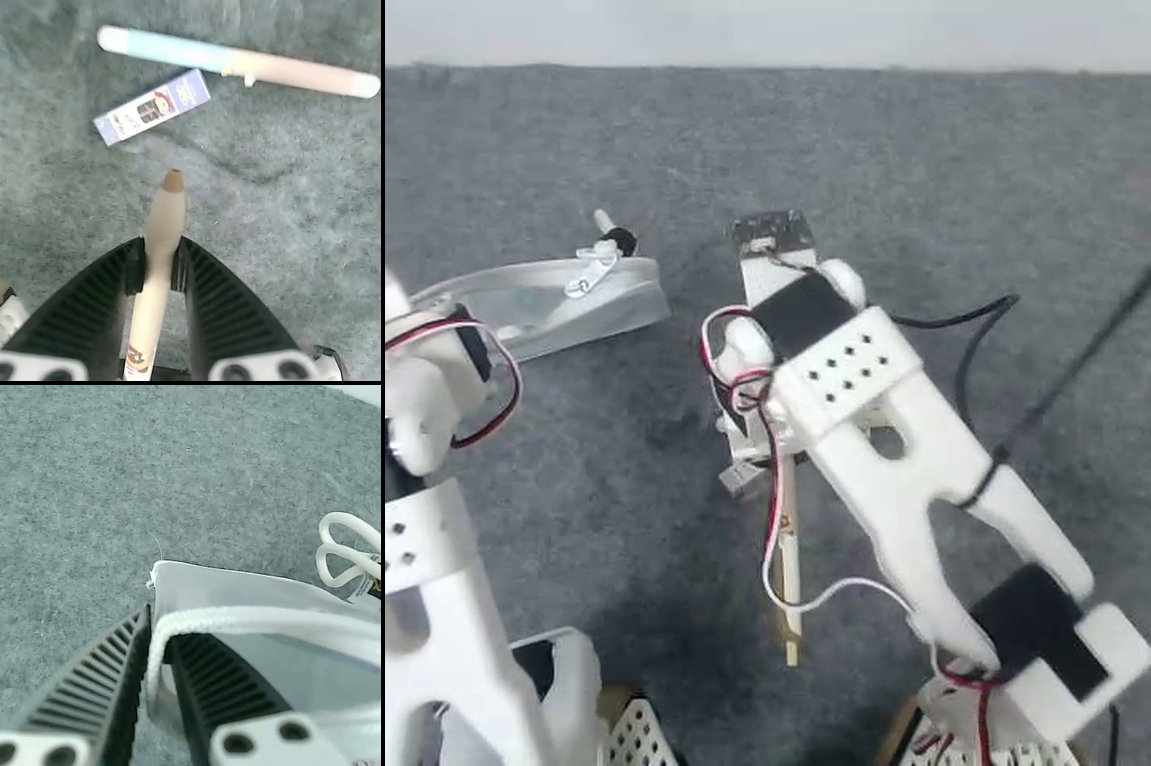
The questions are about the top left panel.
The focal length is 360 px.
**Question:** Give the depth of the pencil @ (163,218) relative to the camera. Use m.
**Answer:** 0.120 metres

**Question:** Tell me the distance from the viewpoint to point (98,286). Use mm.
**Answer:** 104 millimetres

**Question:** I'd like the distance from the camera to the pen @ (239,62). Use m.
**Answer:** 0.176 metres

